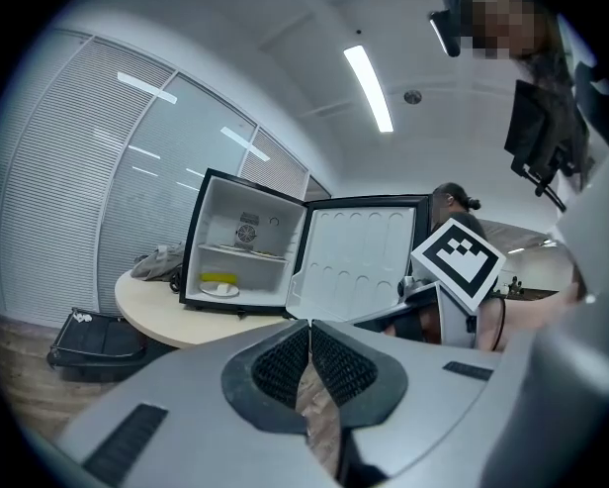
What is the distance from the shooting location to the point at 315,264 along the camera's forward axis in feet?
1.662

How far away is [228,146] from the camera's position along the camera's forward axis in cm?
133.6

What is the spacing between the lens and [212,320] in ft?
1.355

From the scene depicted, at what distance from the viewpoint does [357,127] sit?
2.324 metres

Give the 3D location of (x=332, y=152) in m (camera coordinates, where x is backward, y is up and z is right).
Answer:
(-2.807, 1.903, 0.580)

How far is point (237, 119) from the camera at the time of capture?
1328 mm

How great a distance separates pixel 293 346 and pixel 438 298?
0.104 meters

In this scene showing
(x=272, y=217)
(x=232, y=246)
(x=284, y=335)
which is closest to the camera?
(x=284, y=335)

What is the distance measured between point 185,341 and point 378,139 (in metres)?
3.641

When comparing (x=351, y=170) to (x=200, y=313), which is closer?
(x=200, y=313)

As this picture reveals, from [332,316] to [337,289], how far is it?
8.3cm

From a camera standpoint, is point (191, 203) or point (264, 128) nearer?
point (191, 203)

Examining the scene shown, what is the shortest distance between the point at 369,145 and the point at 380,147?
0.780 feet

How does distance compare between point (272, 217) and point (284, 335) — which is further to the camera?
point (272, 217)

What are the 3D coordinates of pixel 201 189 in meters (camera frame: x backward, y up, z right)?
(-0.421, 0.178, -0.339)

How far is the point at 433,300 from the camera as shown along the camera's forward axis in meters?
0.082

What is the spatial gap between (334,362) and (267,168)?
2.071m

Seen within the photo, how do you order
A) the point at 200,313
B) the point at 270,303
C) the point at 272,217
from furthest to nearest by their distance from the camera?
the point at 272,217 > the point at 270,303 > the point at 200,313

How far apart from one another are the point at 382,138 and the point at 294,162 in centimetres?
190.9

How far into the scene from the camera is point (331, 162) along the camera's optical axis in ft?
9.331

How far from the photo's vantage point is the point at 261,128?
61.81 inches

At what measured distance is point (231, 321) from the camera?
0.446 metres

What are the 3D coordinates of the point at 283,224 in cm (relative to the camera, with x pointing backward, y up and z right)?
(-74.9, 10.0, -10.8)
